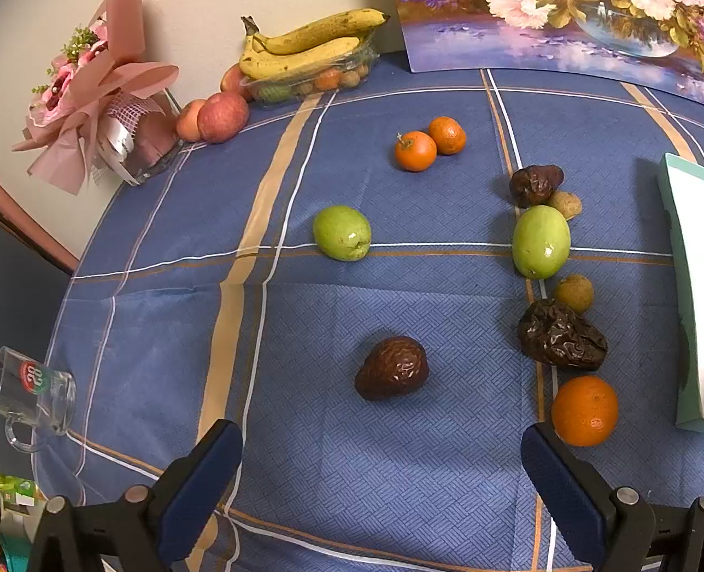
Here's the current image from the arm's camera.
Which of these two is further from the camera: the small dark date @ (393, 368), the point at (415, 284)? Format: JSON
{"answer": "point at (415, 284)"}
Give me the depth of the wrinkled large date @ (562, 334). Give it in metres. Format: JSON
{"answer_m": 0.151}
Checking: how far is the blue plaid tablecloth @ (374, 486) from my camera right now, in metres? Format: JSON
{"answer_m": 0.166}
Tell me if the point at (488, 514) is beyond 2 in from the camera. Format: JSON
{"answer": true}
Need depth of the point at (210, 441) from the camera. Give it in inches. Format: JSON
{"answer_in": 3.3}
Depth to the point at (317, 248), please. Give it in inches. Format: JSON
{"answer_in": 10.3}
